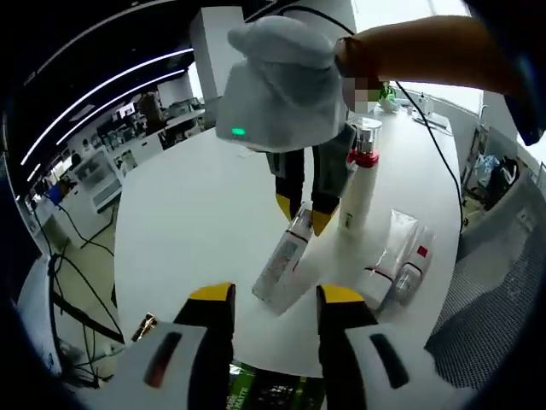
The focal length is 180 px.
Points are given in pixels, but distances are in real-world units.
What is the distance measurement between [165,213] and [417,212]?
53.9 centimetres

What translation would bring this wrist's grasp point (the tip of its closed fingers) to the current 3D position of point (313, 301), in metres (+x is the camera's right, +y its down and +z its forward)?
(0.047, 0.065, 0.067)

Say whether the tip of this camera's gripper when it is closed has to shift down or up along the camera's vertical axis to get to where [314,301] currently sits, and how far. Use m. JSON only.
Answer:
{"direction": "down", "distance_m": 0.065}

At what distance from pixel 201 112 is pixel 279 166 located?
2.51 metres

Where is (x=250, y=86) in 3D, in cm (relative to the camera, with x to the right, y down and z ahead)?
(-1.3, -5.8, 7.4)

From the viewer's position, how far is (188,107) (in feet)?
10.13

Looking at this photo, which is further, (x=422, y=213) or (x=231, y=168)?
(x=231, y=168)

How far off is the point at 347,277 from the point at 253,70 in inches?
9.21

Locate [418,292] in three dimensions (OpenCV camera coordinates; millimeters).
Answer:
(187, 114, 160)

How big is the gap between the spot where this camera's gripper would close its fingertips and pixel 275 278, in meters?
0.07

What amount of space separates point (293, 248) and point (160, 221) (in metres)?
0.32

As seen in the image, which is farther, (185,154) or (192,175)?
(185,154)

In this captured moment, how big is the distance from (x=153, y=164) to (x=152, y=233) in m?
0.55

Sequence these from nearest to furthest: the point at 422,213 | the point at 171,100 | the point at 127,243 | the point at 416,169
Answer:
the point at 422,213 < the point at 127,243 < the point at 416,169 < the point at 171,100

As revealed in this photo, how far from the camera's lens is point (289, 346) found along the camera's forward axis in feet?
0.50

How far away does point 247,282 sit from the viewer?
224 millimetres

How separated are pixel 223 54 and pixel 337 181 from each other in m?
3.17

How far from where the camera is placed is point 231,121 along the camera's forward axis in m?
0.09

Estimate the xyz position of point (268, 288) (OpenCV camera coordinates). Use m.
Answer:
(-0.009, 0.090, 0.183)

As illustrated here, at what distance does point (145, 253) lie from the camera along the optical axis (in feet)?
0.92

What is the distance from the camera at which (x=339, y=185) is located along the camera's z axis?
15.1 cm

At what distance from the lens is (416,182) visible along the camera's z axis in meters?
0.33

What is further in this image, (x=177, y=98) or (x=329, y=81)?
(x=177, y=98)

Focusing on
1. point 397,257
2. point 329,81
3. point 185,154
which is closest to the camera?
point 329,81

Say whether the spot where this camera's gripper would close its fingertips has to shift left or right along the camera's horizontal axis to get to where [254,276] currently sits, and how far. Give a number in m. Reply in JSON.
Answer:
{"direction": "left", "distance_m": 0.026}

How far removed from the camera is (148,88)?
337.7cm

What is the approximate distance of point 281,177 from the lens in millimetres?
190
